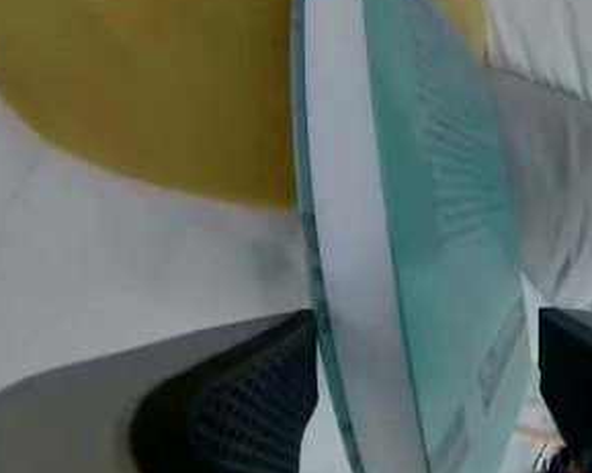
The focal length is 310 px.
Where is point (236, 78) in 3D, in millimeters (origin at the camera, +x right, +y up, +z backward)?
(-29, 64, -127)

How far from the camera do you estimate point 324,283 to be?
0.089 m

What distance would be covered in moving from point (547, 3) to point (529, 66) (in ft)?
0.235

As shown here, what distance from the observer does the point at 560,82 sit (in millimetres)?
205

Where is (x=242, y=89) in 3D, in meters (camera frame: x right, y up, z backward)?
(-0.026, 0.061, -0.129)

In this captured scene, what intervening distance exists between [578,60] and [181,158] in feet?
1.149

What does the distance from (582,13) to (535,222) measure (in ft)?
0.745

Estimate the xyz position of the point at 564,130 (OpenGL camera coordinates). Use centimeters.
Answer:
(24.1, 9.3, -19.8)

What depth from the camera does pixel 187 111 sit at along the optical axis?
0.121m

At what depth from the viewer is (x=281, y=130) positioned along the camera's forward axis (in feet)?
0.474

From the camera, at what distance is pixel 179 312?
139 millimetres

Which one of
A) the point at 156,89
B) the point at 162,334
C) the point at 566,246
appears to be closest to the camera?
the point at 156,89

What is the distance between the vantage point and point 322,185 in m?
0.087

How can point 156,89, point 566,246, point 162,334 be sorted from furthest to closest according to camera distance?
point 566,246 > point 162,334 > point 156,89

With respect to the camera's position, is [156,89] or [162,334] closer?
[156,89]

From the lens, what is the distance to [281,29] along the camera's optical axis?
5.10 inches

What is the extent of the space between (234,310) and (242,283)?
0.042ft

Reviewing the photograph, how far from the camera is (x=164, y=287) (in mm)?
134

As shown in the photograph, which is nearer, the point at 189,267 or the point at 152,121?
the point at 152,121

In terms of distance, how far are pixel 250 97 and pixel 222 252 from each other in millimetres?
68

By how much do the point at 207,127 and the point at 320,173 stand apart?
2.50 inches

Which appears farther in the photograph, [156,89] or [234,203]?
[234,203]

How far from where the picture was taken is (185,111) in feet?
0.395
